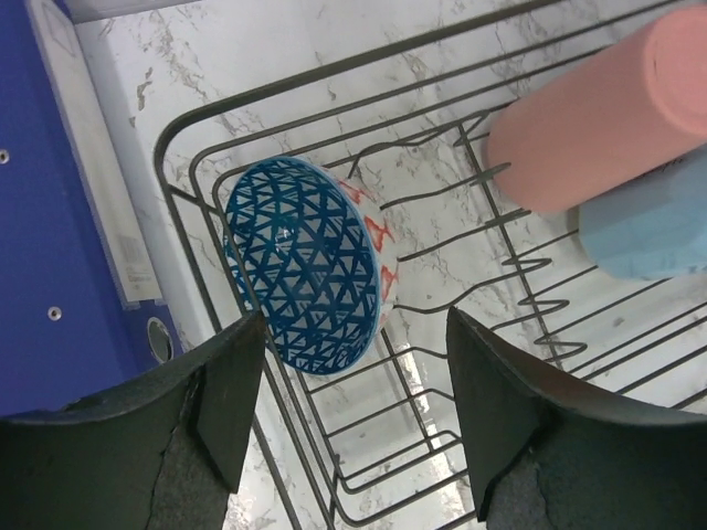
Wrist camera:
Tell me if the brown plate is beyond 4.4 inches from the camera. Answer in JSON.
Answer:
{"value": null}
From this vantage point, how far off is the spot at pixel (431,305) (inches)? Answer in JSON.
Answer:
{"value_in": 12.6}
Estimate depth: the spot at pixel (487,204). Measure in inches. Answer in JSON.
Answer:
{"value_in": 13.0}
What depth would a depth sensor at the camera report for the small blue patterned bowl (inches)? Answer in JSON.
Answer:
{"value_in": 11.1}
